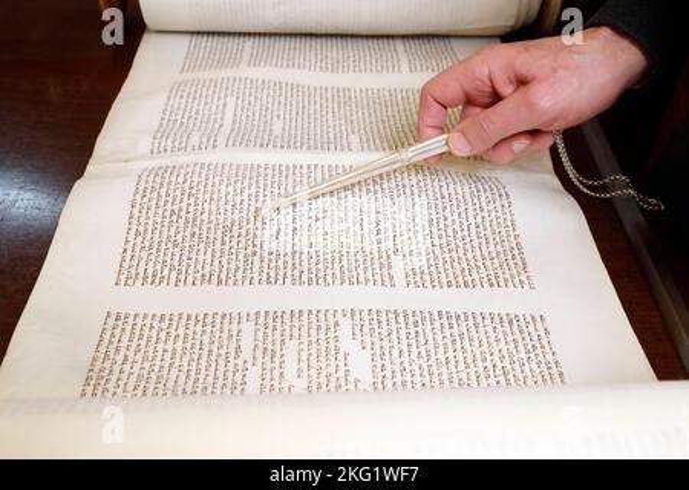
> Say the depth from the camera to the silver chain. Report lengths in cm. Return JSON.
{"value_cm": 56.1}
